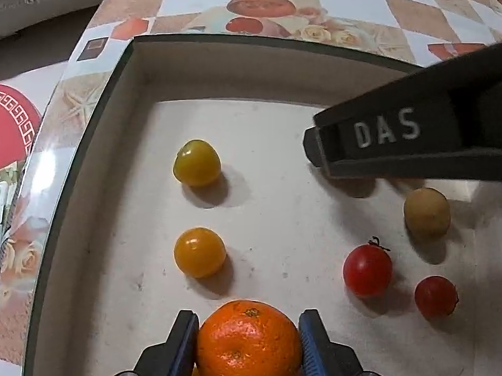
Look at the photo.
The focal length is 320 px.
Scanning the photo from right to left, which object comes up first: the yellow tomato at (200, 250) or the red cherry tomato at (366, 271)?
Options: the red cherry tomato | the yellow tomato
the red cherry tomato

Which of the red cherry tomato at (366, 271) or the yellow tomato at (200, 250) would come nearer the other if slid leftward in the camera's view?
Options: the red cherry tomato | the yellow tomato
the red cherry tomato

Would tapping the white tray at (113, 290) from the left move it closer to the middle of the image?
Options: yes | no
yes

